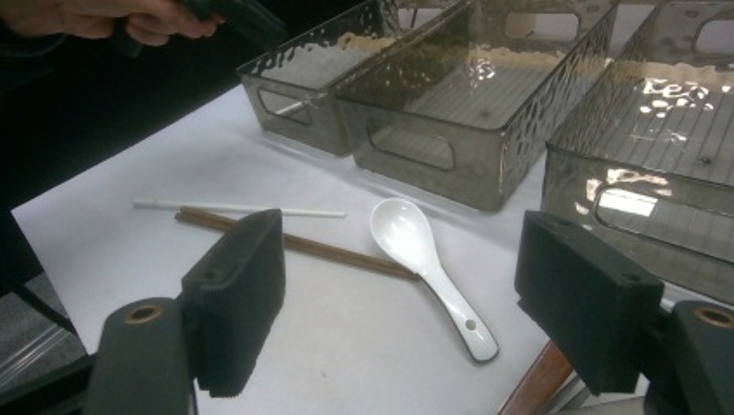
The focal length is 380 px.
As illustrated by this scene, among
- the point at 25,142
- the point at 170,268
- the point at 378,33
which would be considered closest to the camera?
the point at 170,268

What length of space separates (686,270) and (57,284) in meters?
0.47

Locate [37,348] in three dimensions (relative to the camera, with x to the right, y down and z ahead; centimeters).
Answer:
(-98.2, 42.1, 111.6)

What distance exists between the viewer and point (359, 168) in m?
0.37

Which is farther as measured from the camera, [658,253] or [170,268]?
[170,268]

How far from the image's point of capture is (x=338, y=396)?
21.5 cm

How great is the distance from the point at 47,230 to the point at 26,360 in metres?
1.04

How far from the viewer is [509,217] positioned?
286mm

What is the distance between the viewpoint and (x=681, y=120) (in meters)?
0.33

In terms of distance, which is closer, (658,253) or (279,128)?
(658,253)

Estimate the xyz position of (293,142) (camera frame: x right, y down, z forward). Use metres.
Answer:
(-0.084, -0.074, 0.432)

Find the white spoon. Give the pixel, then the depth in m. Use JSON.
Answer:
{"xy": [424, 260], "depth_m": 0.260}

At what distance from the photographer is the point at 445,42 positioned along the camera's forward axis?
43.6 cm

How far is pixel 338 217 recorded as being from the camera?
0.33 m

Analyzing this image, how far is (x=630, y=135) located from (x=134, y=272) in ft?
1.47

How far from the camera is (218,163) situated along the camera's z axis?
16.99 inches

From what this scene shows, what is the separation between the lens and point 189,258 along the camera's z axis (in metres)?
0.33

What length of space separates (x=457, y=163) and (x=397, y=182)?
0.254ft
